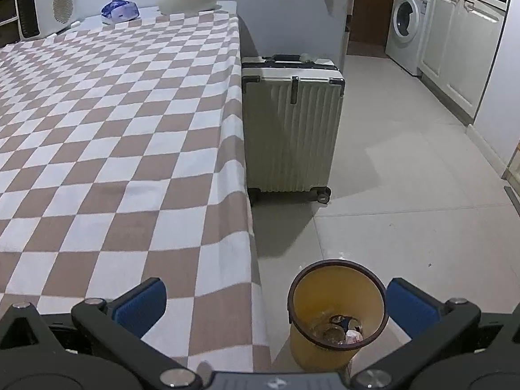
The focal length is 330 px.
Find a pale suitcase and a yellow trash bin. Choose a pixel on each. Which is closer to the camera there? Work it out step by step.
Pale suitcase: at (292, 123), depth: about 112.0 cm
Yellow trash bin: at (323, 304), depth: about 93.4 cm
Compare the depths: 93.4 < 112.0
Closer: yellow trash bin
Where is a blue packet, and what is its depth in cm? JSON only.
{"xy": [120, 10], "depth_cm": 77.3}
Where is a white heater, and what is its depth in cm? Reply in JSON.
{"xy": [47, 0], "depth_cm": 66.7}
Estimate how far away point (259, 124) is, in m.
1.112
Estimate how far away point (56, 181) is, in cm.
27.9
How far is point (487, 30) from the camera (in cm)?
154.2
